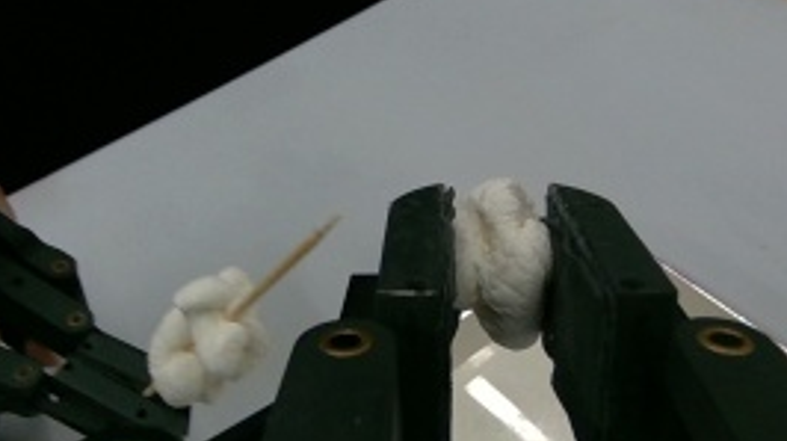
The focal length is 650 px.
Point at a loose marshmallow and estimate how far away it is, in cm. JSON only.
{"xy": [501, 258], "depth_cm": 9.2}
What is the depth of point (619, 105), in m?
0.363
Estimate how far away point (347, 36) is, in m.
0.518
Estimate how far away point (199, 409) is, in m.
0.278
